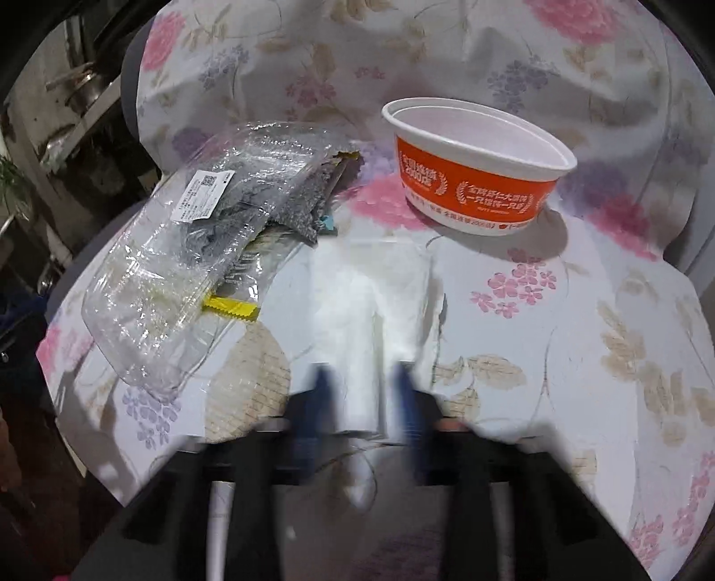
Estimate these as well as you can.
**Question:** Camera distance of the clamshell near (170, 304)? Measure in millimetres. Answer in JSON.
**Answer:** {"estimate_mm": 149}

**Question:** Judging by depth only, is the white plastic bag near (367, 304) nearer to the viewer than the packet near (250, 179)? Answer in JSON.
**Answer:** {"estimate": true}

**Question:** Please tell me the depth of the bowl near (478, 170) as seen from the camera. Measure in millimetres. Answer in JSON.
**Answer:** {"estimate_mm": 127}

**Question:** Which is further off, pixel (387, 288) or pixel (553, 240)? Answer in JSON.
**Answer:** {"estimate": "pixel (553, 240)"}

